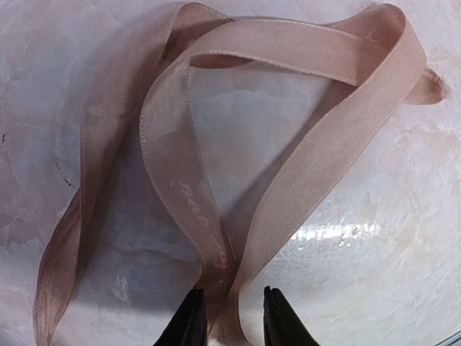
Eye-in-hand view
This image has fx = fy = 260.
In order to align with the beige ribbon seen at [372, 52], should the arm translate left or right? My answer: right.
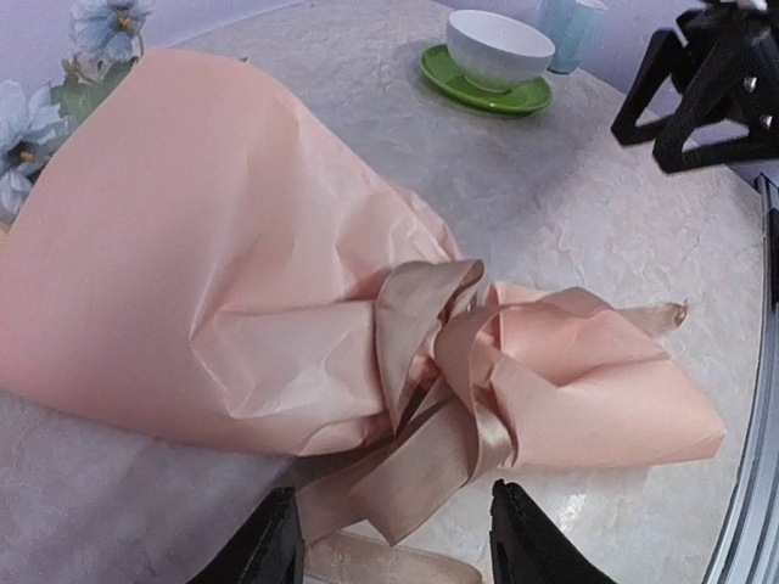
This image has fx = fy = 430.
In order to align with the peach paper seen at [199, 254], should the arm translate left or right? My answer: left.
